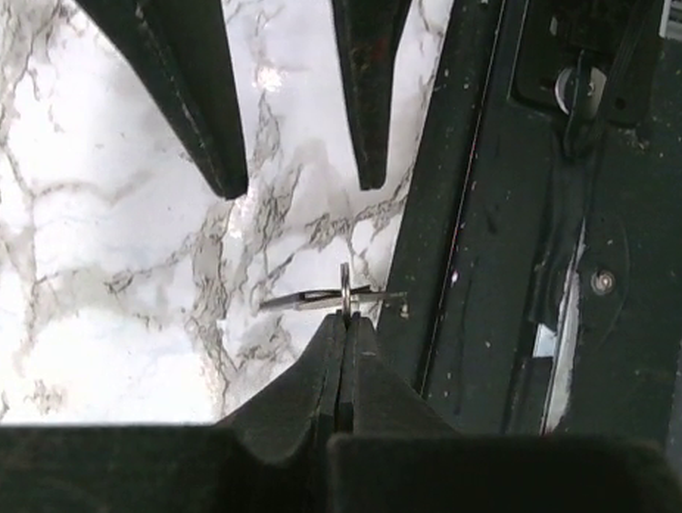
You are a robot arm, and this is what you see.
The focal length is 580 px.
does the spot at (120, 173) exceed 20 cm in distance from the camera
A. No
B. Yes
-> B. Yes
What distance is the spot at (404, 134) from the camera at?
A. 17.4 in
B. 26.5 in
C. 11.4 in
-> C. 11.4 in
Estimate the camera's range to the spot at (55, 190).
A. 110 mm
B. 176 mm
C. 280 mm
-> C. 280 mm
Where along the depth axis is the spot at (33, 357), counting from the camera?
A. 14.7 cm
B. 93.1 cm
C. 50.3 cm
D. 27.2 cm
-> D. 27.2 cm
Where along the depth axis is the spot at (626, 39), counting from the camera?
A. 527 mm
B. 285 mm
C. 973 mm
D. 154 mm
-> B. 285 mm
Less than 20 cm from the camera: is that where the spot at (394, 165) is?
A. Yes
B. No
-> B. No
